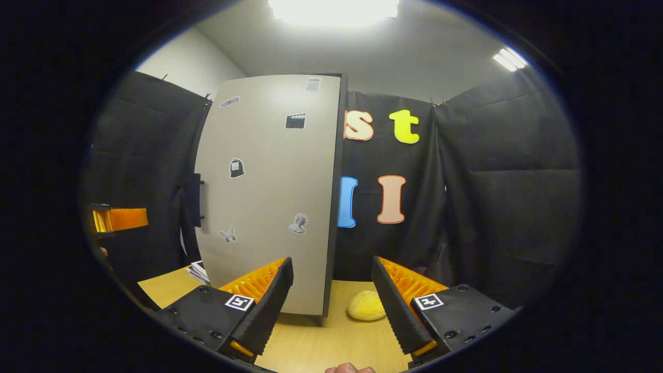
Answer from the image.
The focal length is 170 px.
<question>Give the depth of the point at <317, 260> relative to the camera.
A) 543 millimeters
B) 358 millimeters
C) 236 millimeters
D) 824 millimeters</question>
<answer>B</answer>
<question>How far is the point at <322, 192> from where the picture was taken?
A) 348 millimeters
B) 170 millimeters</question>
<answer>A</answer>
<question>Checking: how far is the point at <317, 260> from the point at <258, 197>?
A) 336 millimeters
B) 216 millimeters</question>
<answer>B</answer>
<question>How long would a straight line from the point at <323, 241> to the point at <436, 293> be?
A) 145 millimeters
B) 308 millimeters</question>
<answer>B</answer>
